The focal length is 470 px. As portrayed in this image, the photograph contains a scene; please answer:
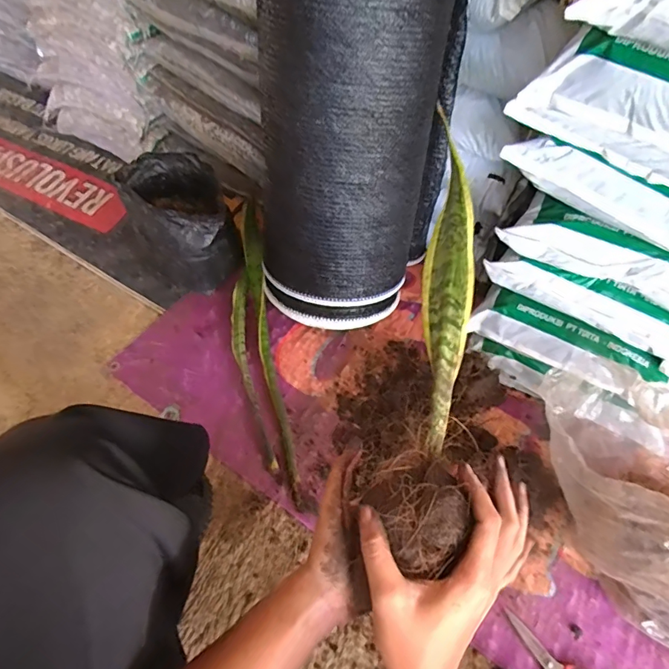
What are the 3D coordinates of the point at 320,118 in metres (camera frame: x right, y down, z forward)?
(-0.019, -0.282, 0.618)

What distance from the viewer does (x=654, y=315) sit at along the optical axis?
26.42 inches

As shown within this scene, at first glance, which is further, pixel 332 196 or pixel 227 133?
pixel 227 133

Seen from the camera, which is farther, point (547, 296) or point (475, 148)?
point (475, 148)

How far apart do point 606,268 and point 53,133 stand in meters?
1.23

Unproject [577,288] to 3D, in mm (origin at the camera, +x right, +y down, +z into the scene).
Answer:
(363, -68, 708)

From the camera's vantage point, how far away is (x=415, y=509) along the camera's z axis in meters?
0.31

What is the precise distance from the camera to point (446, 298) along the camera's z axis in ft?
1.24

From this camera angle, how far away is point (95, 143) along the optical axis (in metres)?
1.10

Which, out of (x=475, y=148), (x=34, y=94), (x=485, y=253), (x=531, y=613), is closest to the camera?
(x=531, y=613)

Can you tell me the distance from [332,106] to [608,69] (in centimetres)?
31.6

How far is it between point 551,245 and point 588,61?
0.782 ft

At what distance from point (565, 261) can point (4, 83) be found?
1.47 meters

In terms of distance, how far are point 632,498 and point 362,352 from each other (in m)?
0.47

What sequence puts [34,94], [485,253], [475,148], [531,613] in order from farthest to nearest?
[34,94] → [485,253] → [475,148] → [531,613]

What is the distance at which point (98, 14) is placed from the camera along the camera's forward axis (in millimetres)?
881

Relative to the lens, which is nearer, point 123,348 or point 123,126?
point 123,348

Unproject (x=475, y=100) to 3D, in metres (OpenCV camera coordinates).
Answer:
(0.232, -0.386, 0.781)

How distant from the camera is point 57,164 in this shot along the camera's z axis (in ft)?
3.65

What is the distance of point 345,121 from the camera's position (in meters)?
0.61

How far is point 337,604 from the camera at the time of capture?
1.113ft

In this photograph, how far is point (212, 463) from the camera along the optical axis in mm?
767

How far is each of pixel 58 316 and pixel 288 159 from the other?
568 millimetres
